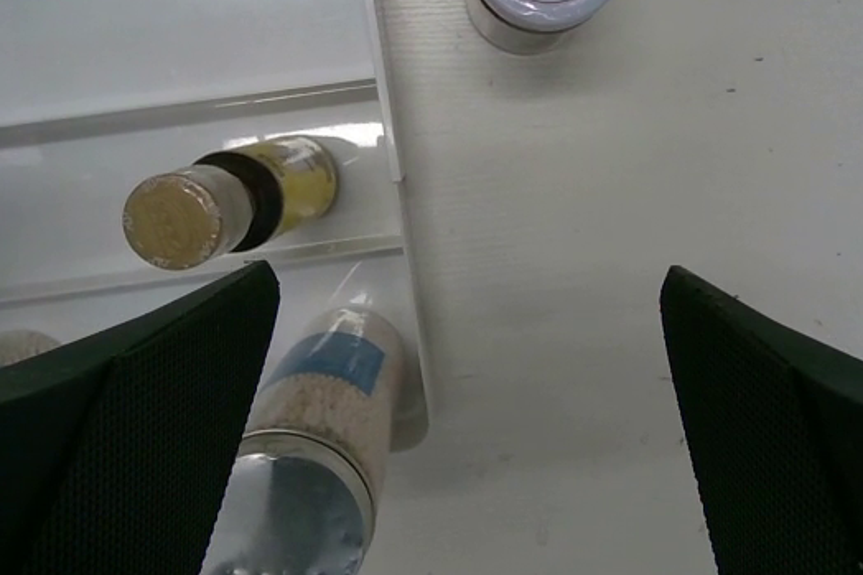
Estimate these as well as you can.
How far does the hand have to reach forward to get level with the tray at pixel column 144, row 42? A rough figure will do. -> 0.18 m ahead.
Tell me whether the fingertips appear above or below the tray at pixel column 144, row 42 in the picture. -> The fingertips appear below the tray at pixel column 144, row 42 in the picture.
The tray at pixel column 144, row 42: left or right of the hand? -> For the tray at pixel column 144, row 42, it's left.
